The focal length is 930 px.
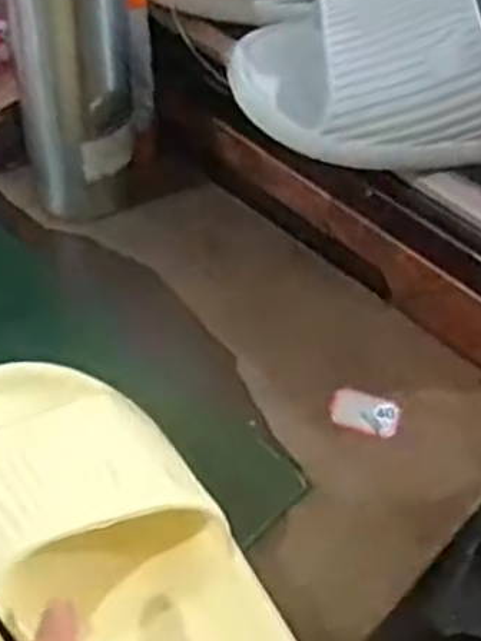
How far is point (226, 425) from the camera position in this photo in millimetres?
495

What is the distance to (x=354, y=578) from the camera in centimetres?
44.3

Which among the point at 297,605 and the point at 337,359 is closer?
the point at 297,605

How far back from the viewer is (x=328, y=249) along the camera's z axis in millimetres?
571

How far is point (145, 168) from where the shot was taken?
1.923 feet

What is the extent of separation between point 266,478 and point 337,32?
0.23 m

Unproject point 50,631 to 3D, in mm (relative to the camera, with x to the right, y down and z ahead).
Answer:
(-71, 117, 357)

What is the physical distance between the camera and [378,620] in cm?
43.3

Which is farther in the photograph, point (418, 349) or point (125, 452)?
point (418, 349)

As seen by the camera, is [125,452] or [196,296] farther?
[196,296]

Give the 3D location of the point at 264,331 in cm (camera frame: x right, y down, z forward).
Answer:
(1.4, 0.6, 53.1)

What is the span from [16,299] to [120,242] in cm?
7.0

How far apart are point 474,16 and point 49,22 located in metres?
0.22

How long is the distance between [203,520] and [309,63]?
250mm

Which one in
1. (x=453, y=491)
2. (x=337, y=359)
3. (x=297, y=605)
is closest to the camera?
(x=297, y=605)

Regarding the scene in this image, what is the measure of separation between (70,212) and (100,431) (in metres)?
0.19

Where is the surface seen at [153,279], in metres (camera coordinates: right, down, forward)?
(-0.050, -0.024, 0.551)

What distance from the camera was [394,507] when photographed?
0.47m

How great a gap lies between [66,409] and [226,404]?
0.318 feet

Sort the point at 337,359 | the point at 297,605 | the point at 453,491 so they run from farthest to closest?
the point at 337,359
the point at 453,491
the point at 297,605

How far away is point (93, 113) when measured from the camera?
21.08 inches

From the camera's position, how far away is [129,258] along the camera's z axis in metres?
0.56

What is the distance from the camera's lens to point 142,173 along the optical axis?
1.923ft
